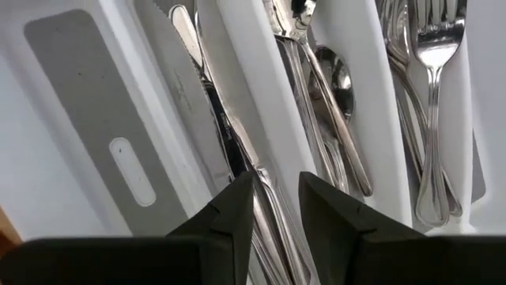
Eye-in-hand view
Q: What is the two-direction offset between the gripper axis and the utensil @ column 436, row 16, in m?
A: right: 0.101 meters, up: 0.072 meters
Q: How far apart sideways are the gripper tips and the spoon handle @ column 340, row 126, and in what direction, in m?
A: right: 0.044 meters
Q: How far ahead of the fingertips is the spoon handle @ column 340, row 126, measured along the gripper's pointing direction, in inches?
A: 2.2 inches
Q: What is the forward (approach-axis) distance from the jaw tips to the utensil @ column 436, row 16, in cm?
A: 7.6 centimeters
